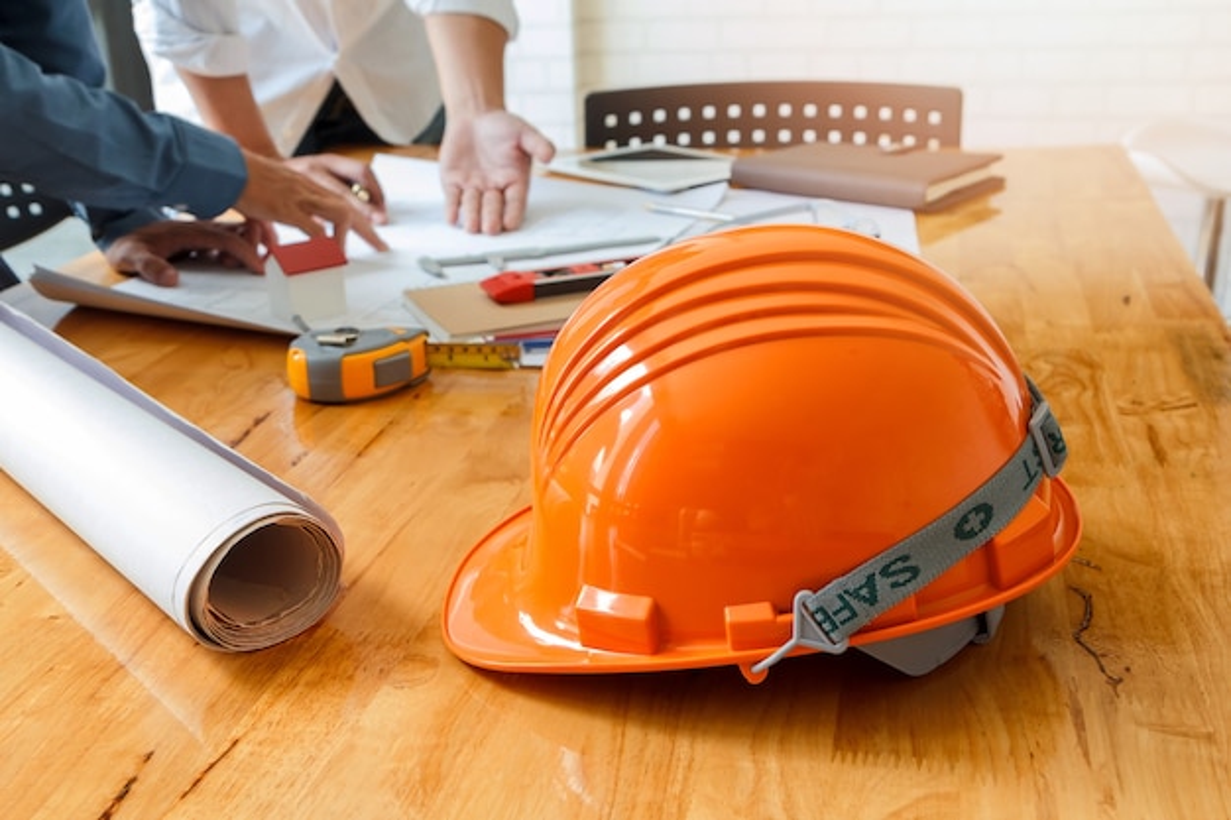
Query: camera to the notebook at (872, 174) distance pls
Roughly is fine. Reply in plain English.
Result: That's 1547 mm.
Query: How far is the measuring tape at (380, 360) from the surface at (331, 0)? Roughly is fine. Reply in plain English.
Result: roughly 691 mm
Query: Between the measuring tape at (380, 360) and the orange safety helmet at (773, 467), what's closest to the camera? Reply in plain English.
Result: The orange safety helmet is closest.
Query: Hey, which is nearer the camera, the paper document at (496, 256) or the surface at (600, 463)? Reply in plain English.
Result: It looks like the surface at (600, 463) is nearer.
Query: Of the surface at (331, 0) and the surface at (805, 356), which sits deeper in the scene? Reply in plain English.
Result: That's the surface at (331, 0).
